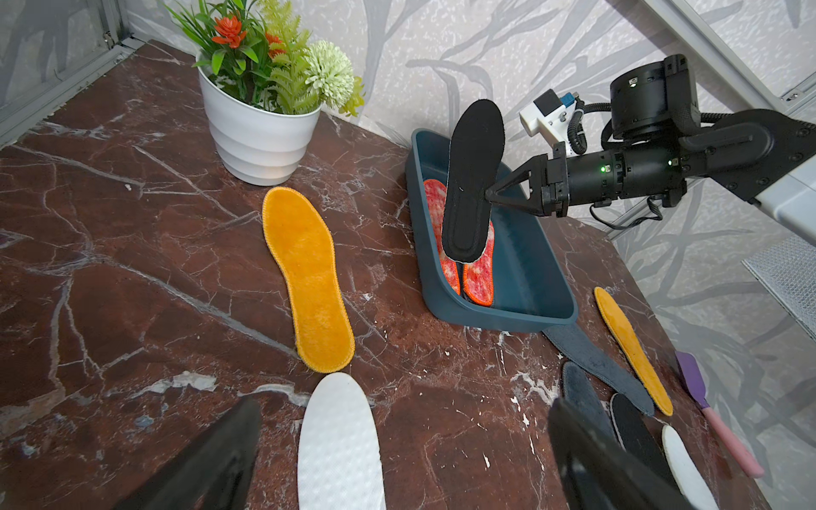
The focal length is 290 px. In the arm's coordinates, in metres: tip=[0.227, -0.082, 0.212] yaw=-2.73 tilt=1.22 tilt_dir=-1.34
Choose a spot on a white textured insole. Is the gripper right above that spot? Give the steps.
White textured insole: at (338, 445)
Where the gripper would land: (295, 474)
Offset right in the image ≈ 0.033 m
Offset up in the image ≈ 0.021 m
Image right, in the arm's axes = (cos(yaw), sin(yaw)) = (cos(-2.73), sin(-2.73)) = (-0.916, -0.400)
Image up, in the arm's axes = (-sin(yaw), cos(yaw)) = (0.400, -0.916)
Move = offset right × image right + offset up × image up = 0.033 × (-0.916, -0.400) + 0.021 × (0.400, -0.916) = (-0.022, -0.032) m
Target = tip + move = (0.227, -0.082) + (-0.022, -0.032) = (0.205, -0.114) m
Distance to move = √((-0.022)² + (-0.032)²) = 0.039 m
Lined up (within 0.02 m)? 0.039 ≥ 0.02, so no
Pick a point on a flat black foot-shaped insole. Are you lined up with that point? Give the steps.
Flat black foot-shaped insole: at (470, 177)
Where the gripper would land: (295, 474)
Offset right in the image ≈ 0.130 m
Offset up in the image ≈ 0.296 m
Image right, in the arm's axes = (cos(yaw), sin(yaw)) = (cos(-2.73), sin(-2.73)) = (-0.916, -0.400)
Image up, in the arm's axes = (-sin(yaw), cos(yaw)) = (0.400, -0.916)
Move = offset right × image right + offset up × image up = 0.130 × (-0.916, -0.400) + 0.296 × (0.400, -0.916) = (-0.001, -0.323) m
Target = tip + move = (0.227, -0.082) + (-0.001, -0.323) = (0.226, -0.405) m
Distance to move = √((-0.001)² + (-0.323)²) = 0.323 m
Lined up (within 0.02 m)? 0.323 ≥ 0.02, so no
